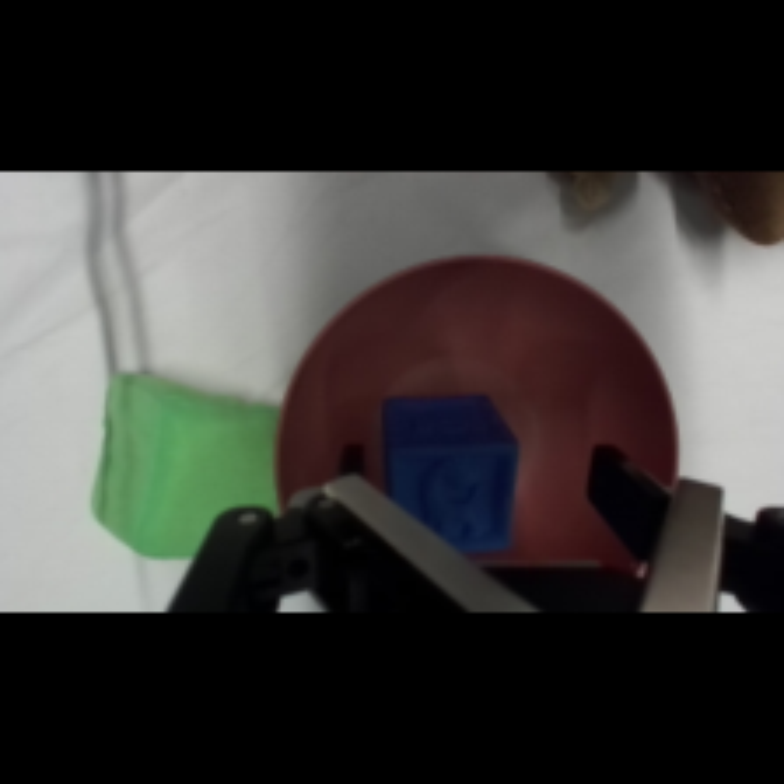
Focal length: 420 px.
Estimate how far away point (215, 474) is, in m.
0.200
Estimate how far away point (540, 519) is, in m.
0.231
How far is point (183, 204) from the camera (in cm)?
22.8
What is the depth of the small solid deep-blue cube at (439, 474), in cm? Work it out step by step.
Actual size ≈ 5.1 cm
Edges: (386, 474), (516, 474)
Size in pixels = 516 - 386 = 130 px
Depth = focal length × actual size / size in pixels = 420 × 5.1 / 130 = 16.5 cm
